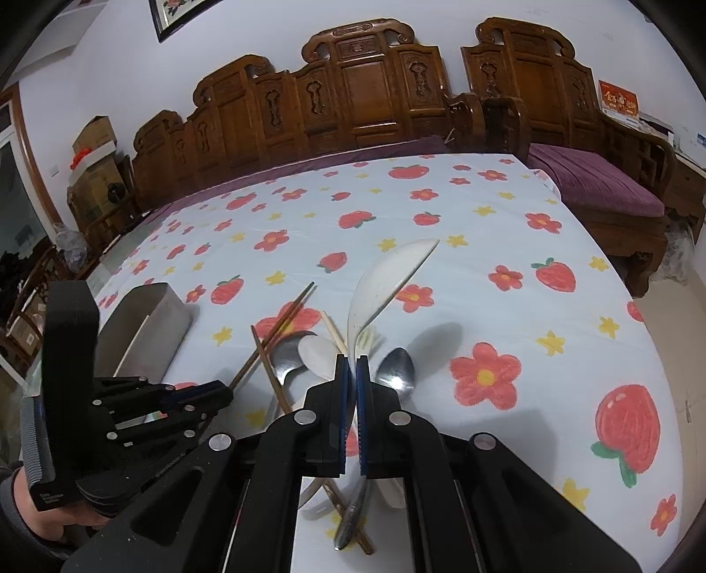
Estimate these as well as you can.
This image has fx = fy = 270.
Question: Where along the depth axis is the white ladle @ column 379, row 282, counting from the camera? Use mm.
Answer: The camera is separated from the white ladle @ column 379, row 282 by 123 mm.

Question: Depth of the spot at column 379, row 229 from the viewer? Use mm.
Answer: The distance from the camera to the spot at column 379, row 229 comes out to 339 mm.

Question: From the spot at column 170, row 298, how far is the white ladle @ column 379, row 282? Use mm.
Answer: From the spot at column 170, row 298 to the white ladle @ column 379, row 282 it is 256 mm.

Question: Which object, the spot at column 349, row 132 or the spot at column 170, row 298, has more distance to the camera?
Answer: Given the spot at column 349, row 132 and the spot at column 170, row 298, the farther one from the lens is the spot at column 349, row 132.

